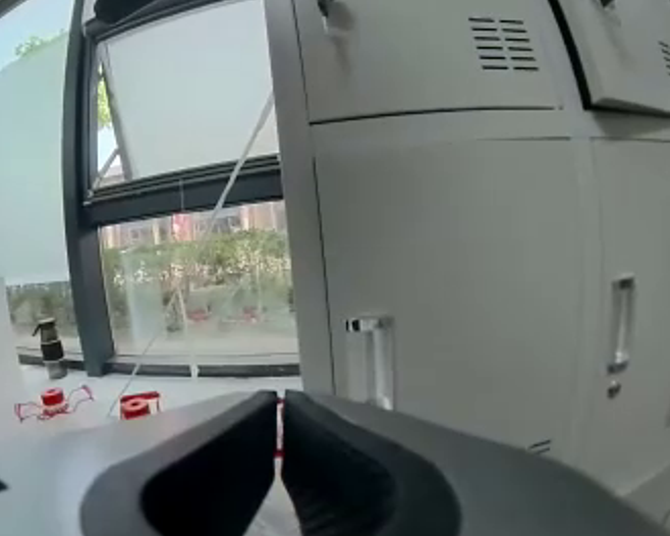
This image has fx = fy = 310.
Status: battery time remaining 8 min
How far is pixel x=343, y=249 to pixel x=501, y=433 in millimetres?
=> ~249 mm
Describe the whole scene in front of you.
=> Tall light grey cabinets with metal handles fill the right side, and a dark-framed window on the left looks out on green bushes. Near the window, a dark bottle-like object and two red items rest on a pale surface. The dark fingers of the gripper reach in from the bottom of the view.
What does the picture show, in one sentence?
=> It shows a gripper in front of grey metal cabinets beside a window, with a few small red items and a dark bottle-like object near the glass.
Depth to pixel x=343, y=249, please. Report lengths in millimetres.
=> ~269 mm
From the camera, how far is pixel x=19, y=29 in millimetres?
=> ~846 mm
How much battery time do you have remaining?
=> I have 8 minutes of battery time remaining.
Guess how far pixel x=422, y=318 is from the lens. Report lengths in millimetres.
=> ~276 mm
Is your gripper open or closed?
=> Closed, or very nearly so.
